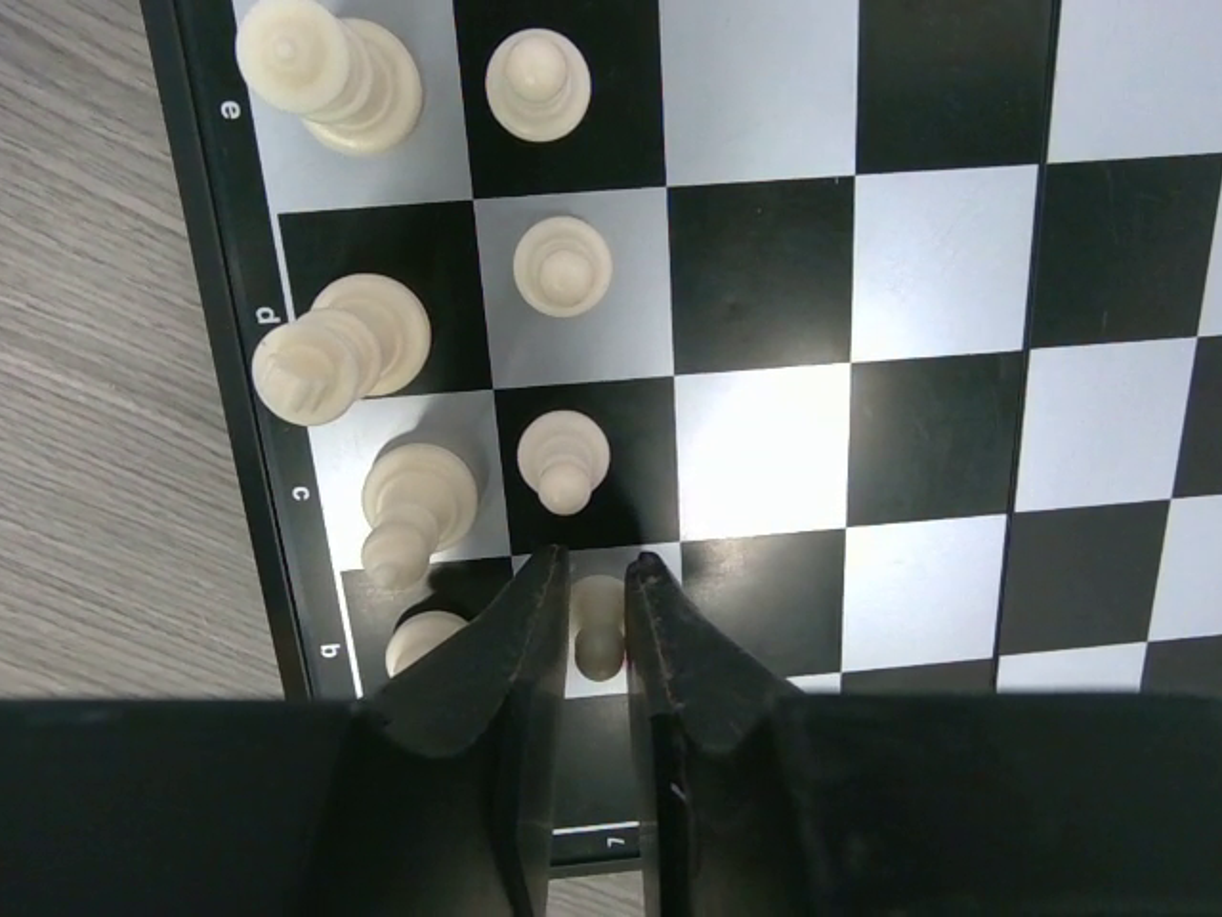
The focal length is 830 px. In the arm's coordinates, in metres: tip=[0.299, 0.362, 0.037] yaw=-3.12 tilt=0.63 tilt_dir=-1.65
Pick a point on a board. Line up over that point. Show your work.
Board: at (1003, 333)
Going straight down, the gripper lands at: (590, 559)
Error right in the picture ≈ 0.073 m
Error up in the picture ≈ 0.041 m
Picture right, in the arm's axes = (cos(yaw), sin(yaw)) = (cos(-3.12), sin(-3.12)) = (-1.000, -0.022)
Picture up, in the arm's axes = (-sin(yaw), cos(yaw)) = (0.022, -1.000)
Move = error right × picture right + error up × picture up = 0.073 × (-1.000, -0.022) + 0.041 × (0.022, -1.000) = (-0.072, -0.043) m
New position = tip + move = (0.299, 0.362) + (-0.072, -0.043) = (0.227, 0.319) m
Length of the move = √((-0.072)² + (-0.043)²) = 0.084 m
Lined up to begin with (within 0.02 m)? 0.084 ≥ 0.02, so no
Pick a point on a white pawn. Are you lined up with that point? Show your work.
White pawn: at (566, 453)
Going straight down, the gripper lands at: (590, 559)
Error right in the picture ≈ -0.005 m
Error up in the picture ≈ 0.023 m
Picture right, in the arm's axes = (cos(yaw), sin(yaw)) = (cos(-3.12), sin(-3.12)) = (-1.000, -0.022)
Picture up, in the arm's axes = (-sin(yaw), cos(yaw)) = (0.022, -1.000)
Move = error right × picture right + error up × picture up = -0.005 × (-1.000, -0.022) + 0.023 × (0.022, -1.000) = (0.006, -0.023) m
New position = tip + move = (0.299, 0.362) + (0.006, -0.023) = (0.305, 0.339) m
Length of the move = √(0.006² + (-0.023)²) = 0.024 m
Lined up (within 0.02 m)? 0.024 ≥ 0.02, so no
